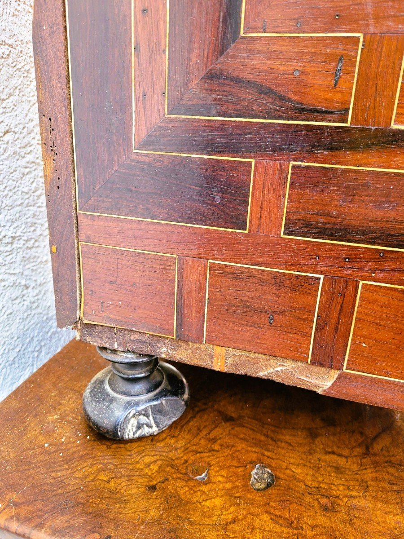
Set the gripper width for the turned foot at (x=134, y=396): how wide is it? Measure in inches. Leave out the unit.
2.2

